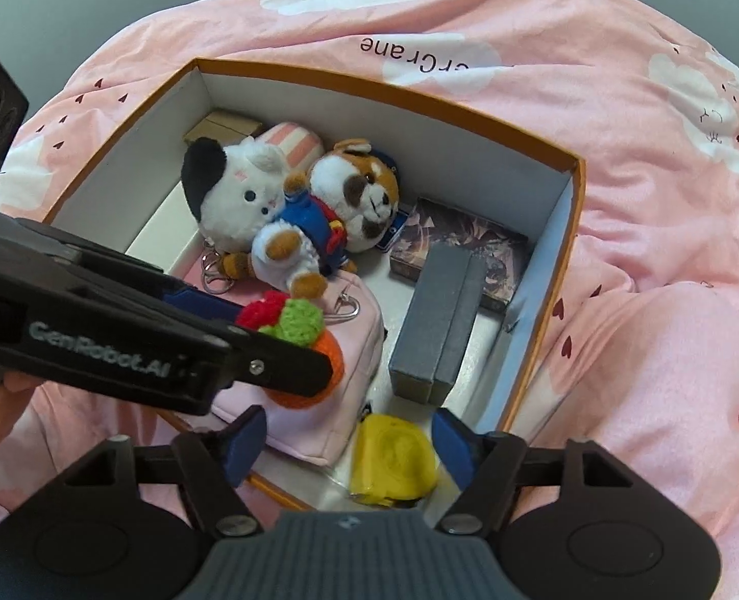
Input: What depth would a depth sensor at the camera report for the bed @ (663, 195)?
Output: around 274 millimetres
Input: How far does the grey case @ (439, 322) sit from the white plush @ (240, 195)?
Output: around 148 millimetres
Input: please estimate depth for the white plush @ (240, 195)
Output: around 232 millimetres
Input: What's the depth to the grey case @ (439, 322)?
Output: around 189 millimetres
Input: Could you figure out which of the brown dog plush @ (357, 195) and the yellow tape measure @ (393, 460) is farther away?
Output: the brown dog plush
